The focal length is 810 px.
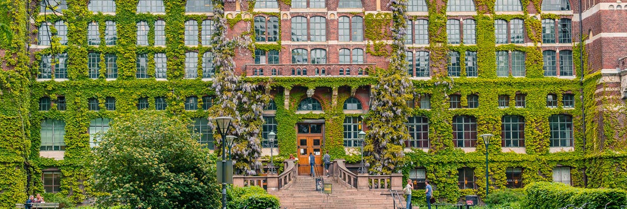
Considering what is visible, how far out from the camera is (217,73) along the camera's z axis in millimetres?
43562

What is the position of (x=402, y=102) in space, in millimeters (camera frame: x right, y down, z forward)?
(4699, -96, 42844)

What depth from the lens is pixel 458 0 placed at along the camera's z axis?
150 ft

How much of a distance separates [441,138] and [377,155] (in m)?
4.22

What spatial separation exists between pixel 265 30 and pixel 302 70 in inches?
128

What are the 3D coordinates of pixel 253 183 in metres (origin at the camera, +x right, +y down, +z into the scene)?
(-2.78, 3.68, 37.72)

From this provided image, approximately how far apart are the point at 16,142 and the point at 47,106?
3.30 m

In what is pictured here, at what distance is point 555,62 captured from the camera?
45469mm

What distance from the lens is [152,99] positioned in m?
44.4

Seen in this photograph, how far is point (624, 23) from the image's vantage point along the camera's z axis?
142 feet

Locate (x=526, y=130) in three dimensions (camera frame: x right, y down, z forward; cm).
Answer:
(1173, 145, 4475)

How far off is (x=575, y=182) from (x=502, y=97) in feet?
19.9

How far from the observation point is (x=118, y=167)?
28875 millimetres

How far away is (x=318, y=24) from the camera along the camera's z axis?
44.6m

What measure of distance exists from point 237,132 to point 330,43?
7162mm

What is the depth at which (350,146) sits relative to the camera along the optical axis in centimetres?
4409

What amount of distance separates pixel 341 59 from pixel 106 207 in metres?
18.8

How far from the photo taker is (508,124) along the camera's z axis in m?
45.3
